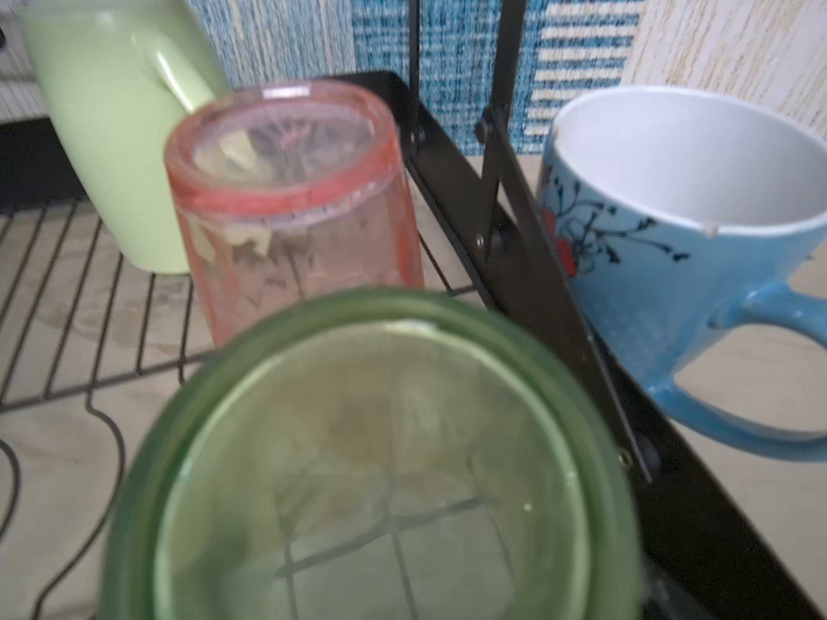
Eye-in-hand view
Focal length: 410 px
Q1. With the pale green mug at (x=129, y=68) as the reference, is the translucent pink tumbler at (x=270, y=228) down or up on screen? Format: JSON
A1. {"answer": "down"}

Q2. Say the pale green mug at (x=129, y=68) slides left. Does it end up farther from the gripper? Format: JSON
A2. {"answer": true}

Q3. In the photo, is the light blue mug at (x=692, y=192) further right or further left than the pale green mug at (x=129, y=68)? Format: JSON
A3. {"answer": "right"}

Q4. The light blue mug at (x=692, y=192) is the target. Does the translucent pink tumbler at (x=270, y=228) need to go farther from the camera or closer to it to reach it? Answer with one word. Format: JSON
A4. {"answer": "farther"}

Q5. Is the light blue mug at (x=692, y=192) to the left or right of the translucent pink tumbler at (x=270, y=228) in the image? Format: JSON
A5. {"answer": "right"}

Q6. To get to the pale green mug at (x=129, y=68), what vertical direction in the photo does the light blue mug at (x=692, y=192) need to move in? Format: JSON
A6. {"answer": "up"}

